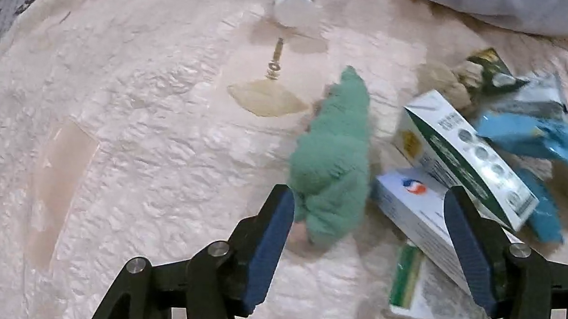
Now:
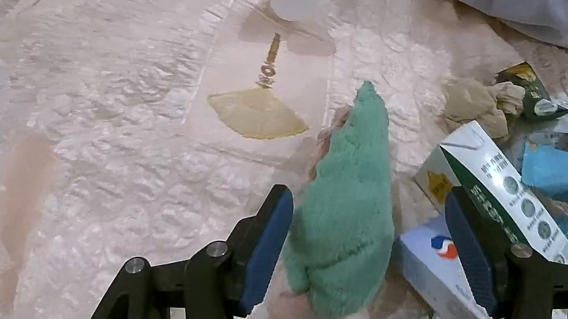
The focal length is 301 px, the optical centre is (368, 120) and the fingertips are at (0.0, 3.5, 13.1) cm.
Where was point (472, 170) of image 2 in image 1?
[431, 124]
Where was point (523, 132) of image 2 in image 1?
[485, 103]
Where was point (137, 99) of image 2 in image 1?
[169, 91]
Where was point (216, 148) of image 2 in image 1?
[234, 124]
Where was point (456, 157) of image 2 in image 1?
[418, 115]
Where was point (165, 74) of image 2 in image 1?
[191, 71]
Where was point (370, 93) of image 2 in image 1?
[352, 75]
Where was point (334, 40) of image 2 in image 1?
[326, 40]
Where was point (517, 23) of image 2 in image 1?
[483, 15]
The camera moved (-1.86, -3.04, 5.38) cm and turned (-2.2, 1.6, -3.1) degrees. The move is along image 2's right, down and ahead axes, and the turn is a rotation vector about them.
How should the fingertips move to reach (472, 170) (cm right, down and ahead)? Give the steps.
Same point in image 1: (431, 124)
Lens distortion: small
Corrected for the turn = (431, 124) rotated by (2.2, -1.6, 3.1) degrees = (422, 116)
Parallax in y = 116 - 170 = -54 px
Pixels from centre = 116 - 120 = -4 px
Depth = (focal length × move down - pixels from centre × move ahead) / parallax = (301 × (-3.04) - (-4) × 5.38) / (-54) = (-915.04 - (-21.52)) / (-54) = -893.52 / (-54) = 16.5 cm
Right of the camera ≈ 6.1 cm
Down from the camera ≈ 2.9 cm
Offset = (right, down, depth) - fingertips = (6.1, 2.9, 16.5) - (0.0, 3.5, 13.1) = (6.1, -0.6, 3.4) cm
Would closing now pinch that exact spot? no
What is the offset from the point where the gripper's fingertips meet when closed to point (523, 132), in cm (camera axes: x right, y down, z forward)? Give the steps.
Same point in image 1: (485, 103)
Lens distortion: too large to triangulate
Depth ≈ 21.0 cm
Right of the camera ≈ 11.9 cm
Down from the camera ≈ 1.0 cm
Offset = (right, down, depth) - fingertips = (11.9, 1.0, 21.0) - (0.0, 3.5, 13.1) = (11.9, -2.5, 7.9) cm
Would closing now pinch that exact spot? no
